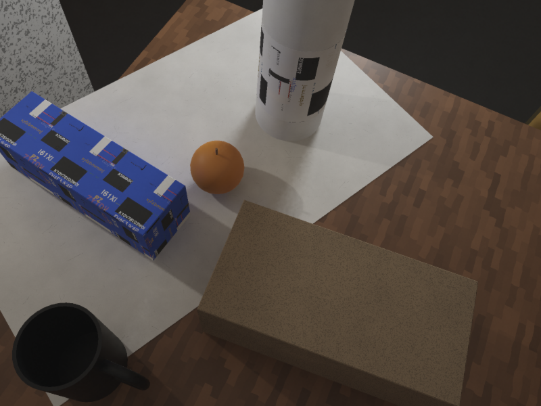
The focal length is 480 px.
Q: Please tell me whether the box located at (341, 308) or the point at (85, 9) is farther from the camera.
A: The point at (85, 9).
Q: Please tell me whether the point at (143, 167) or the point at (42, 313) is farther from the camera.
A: The point at (143, 167).
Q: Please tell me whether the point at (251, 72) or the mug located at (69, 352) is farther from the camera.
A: The point at (251, 72).
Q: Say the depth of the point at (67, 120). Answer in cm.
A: 51.1 cm.
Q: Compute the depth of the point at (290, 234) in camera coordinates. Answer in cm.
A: 44.7 cm.
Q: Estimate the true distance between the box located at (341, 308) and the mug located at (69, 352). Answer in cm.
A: 27.0 cm.
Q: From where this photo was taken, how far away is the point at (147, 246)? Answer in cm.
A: 48.4 cm.
